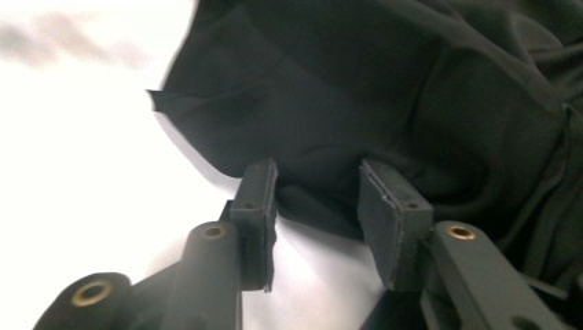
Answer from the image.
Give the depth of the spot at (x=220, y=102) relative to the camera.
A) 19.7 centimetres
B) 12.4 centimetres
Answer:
B
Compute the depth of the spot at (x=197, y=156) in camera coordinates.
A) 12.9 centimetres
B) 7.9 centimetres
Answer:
A
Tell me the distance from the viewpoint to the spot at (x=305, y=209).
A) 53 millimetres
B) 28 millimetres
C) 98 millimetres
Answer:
C
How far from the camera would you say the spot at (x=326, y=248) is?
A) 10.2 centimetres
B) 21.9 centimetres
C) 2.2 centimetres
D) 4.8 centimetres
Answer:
A
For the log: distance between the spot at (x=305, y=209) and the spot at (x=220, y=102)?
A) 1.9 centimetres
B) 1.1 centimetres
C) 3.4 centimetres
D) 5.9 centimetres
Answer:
D
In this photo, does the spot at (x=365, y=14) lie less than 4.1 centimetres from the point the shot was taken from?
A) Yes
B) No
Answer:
B
